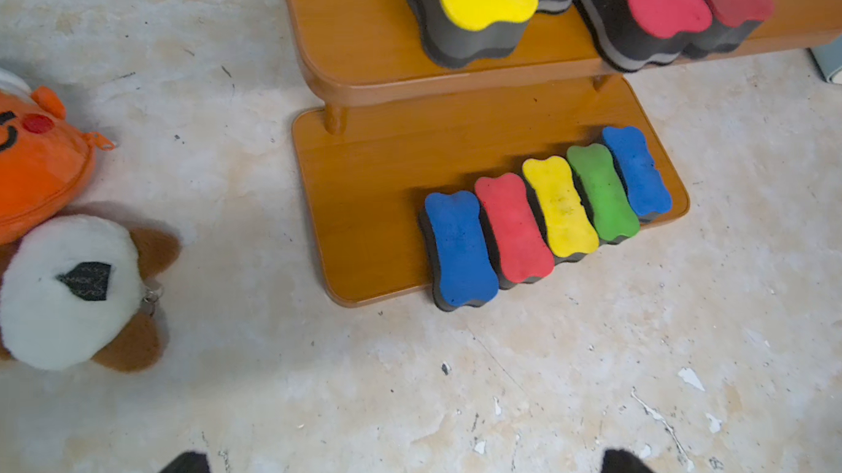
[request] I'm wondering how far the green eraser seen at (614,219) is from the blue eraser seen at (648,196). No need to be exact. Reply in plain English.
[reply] Just about 4 centimeters.
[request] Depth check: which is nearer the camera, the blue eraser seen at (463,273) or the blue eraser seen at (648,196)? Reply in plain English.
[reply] The blue eraser seen at (463,273), by the look of it.
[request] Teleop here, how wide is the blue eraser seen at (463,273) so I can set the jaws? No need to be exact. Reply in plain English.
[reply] It's about 4 centimeters across.
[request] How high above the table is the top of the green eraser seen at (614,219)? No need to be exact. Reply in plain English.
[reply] Its top is 3 centimeters up.
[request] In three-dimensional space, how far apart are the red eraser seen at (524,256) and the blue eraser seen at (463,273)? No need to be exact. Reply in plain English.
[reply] approx 4 centimeters
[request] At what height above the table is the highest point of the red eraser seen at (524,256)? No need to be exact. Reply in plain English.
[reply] It reaches 3 centimeters.
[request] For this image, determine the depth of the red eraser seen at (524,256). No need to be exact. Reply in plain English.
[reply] Roughly 26 centimeters.
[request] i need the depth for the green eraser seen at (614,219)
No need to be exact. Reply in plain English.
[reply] Roughly 29 centimeters from the viewpoint.
